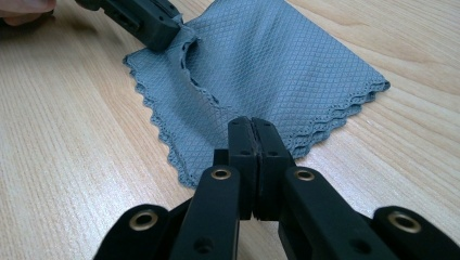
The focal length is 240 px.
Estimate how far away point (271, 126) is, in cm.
9.1
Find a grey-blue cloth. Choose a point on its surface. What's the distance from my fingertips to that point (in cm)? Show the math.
Where the fingertips would meet: pixel (248, 143), depth ≈ 11.2 cm
Grey-blue cloth: pixel (251, 63), depth ≈ 13.6 cm
Ahead = object depth − fingertip depth = 13.6 − 11.2 = 2.4 cm
Right of the fingertips ≈ 0.4 cm
Down from the fingertips ≈ -4.5 cm
Straight-line distance = √(ahead² + right² + down²) = √(2.4² + 0.4² + (-4.5)²) = 5.1 cm
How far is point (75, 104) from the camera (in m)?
0.143
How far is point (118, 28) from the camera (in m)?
0.181
